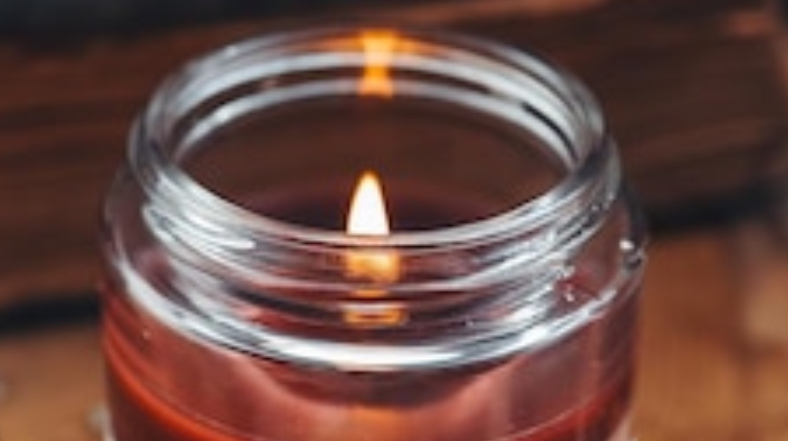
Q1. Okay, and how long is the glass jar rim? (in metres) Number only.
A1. 0.057

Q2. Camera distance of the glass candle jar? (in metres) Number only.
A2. 0.401

